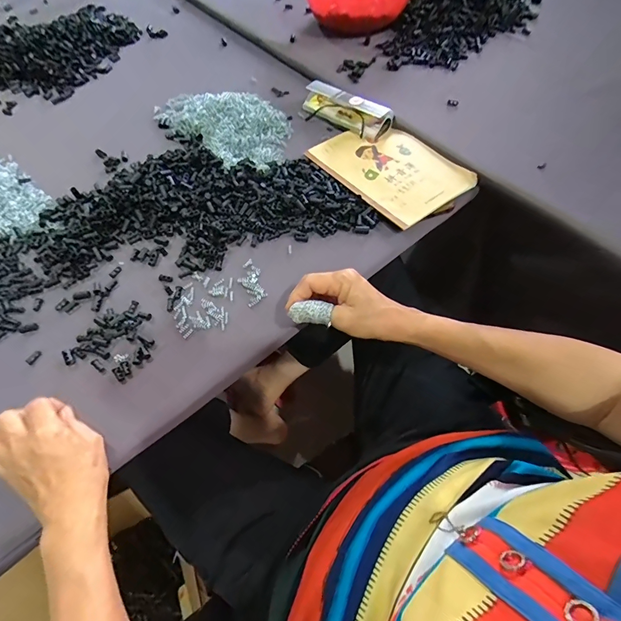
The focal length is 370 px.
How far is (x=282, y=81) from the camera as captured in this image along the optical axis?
2.259ft

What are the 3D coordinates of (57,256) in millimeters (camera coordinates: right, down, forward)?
(-332, -71, 484)

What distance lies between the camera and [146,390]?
1.286ft

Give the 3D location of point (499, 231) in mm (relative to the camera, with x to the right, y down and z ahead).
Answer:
(316, -132, 617)

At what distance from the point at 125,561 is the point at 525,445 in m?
0.831

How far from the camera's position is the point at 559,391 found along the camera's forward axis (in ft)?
1.134

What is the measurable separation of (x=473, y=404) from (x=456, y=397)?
0.068ft

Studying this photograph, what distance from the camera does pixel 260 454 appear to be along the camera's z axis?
50.5 centimetres

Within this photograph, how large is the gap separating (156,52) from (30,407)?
0.789 meters

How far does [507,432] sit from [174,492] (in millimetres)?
389

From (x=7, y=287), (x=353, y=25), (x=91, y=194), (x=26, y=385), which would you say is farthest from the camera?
(x=353, y=25)

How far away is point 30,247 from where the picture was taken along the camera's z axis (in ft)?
1.652

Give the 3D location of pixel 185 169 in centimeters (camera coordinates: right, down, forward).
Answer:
(-18.4, -20.7, 54.2)

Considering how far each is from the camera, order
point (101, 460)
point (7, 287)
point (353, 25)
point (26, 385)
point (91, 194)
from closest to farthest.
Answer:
point (101, 460) < point (26, 385) < point (7, 287) < point (91, 194) < point (353, 25)

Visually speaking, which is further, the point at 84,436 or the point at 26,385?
the point at 26,385

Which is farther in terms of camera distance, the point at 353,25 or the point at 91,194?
the point at 353,25

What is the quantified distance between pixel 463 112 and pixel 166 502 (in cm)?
96.6

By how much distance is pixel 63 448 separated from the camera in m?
0.316

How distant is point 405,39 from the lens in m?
0.706

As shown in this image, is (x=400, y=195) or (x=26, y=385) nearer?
(x=26, y=385)

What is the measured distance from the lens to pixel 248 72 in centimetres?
71.6

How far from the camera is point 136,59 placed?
2.527 ft
